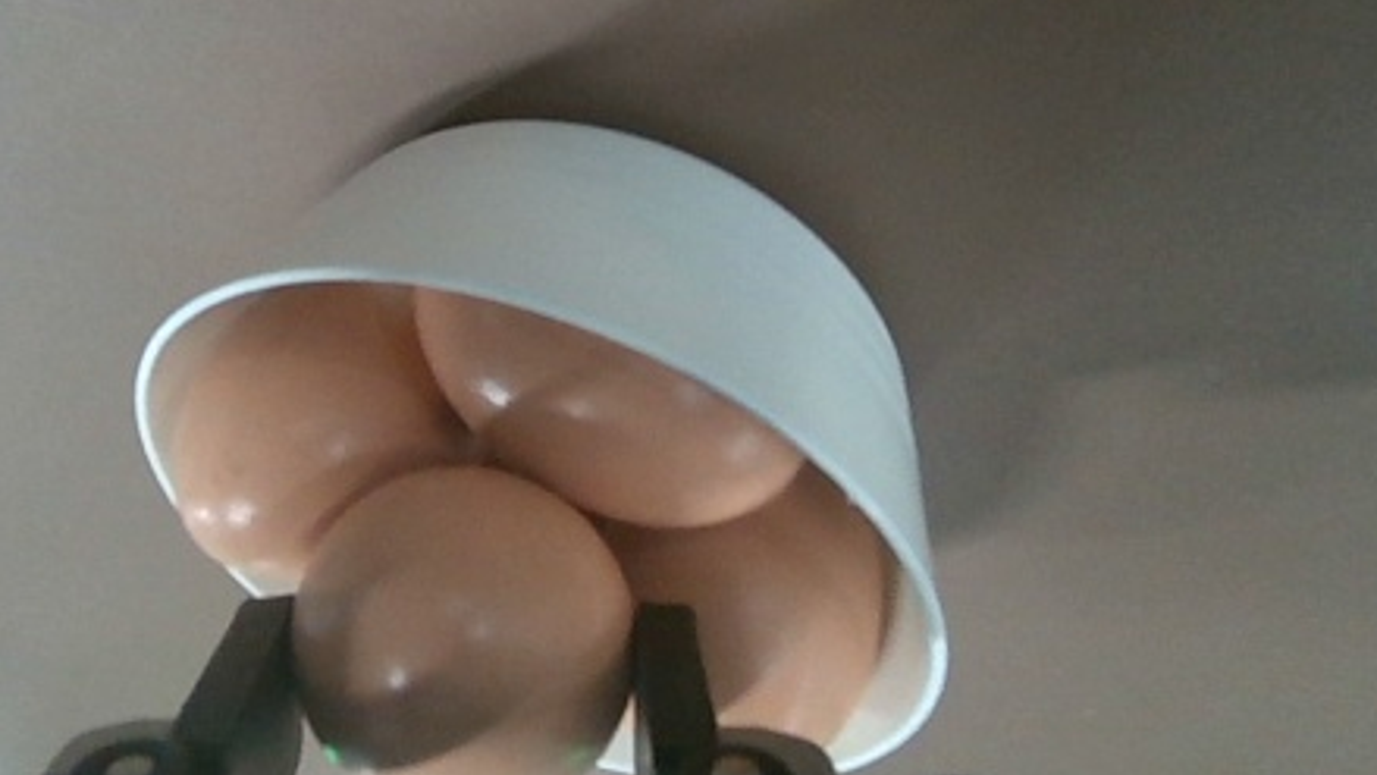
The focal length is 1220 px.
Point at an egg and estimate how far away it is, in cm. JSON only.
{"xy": [465, 607], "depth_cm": 13.7}
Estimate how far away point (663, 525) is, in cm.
16.4
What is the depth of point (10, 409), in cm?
29.8
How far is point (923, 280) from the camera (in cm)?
17.2
